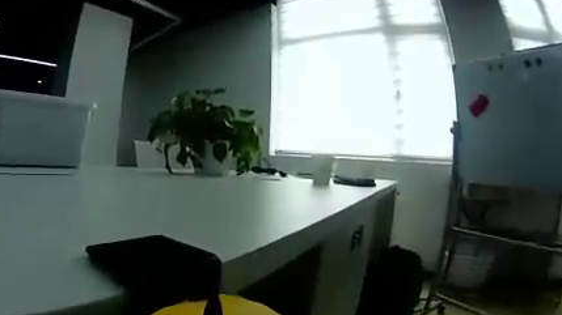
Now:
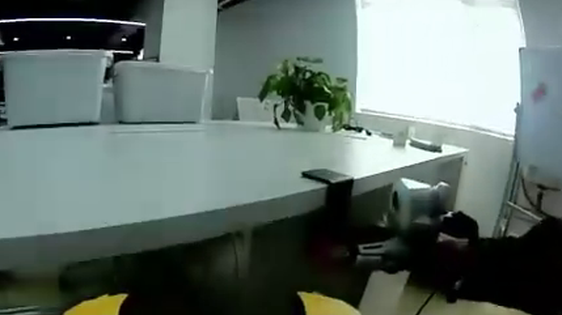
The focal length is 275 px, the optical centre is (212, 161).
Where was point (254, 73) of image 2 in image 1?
hidden
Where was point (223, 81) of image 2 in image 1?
[131, 127]
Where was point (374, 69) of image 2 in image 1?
[288, 109]
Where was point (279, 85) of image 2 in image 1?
[173, 122]
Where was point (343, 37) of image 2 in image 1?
[257, 77]
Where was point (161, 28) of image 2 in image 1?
[69, 66]
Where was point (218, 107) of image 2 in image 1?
[126, 155]
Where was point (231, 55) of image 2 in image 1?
[141, 100]
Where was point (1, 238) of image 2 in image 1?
out of view
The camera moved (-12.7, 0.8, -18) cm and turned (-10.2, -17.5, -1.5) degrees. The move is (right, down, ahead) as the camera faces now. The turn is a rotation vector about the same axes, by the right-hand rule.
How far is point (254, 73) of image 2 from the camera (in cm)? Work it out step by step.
Match in image 1: hidden, so can't triangulate
Depth ≈ 404.6 cm
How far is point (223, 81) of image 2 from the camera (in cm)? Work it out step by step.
Match in image 1: (131, 127)
Lens distortion: small
Without the rotation = (131, 127) rotated by (10.2, 17.5, 1.5) degrees = (218, 77)
Shift in x = 218 - 223 = -5 px, too small to triangulate
Depth ≈ 475.9 cm
